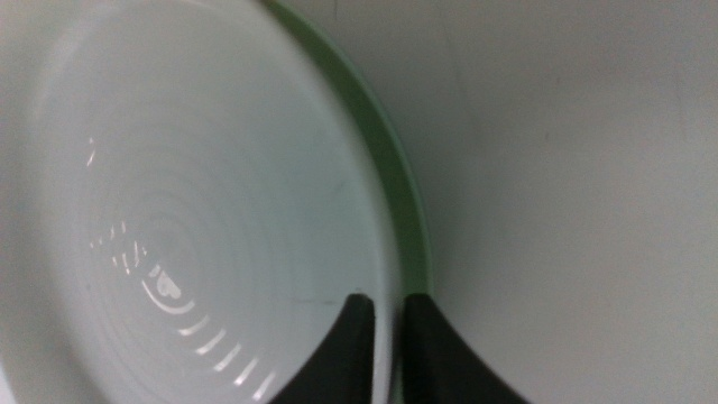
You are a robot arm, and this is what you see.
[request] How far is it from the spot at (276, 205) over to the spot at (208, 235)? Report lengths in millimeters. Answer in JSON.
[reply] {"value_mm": 29}
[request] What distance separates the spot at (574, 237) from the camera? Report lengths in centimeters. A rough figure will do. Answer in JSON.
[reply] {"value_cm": 16}
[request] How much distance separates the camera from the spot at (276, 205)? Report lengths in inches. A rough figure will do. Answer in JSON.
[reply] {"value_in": 7}
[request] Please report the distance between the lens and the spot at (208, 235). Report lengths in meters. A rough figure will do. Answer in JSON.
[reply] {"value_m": 0.19}
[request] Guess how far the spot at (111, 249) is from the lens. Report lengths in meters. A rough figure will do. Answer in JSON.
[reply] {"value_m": 0.19}
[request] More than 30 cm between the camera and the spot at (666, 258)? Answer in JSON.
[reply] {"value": false}
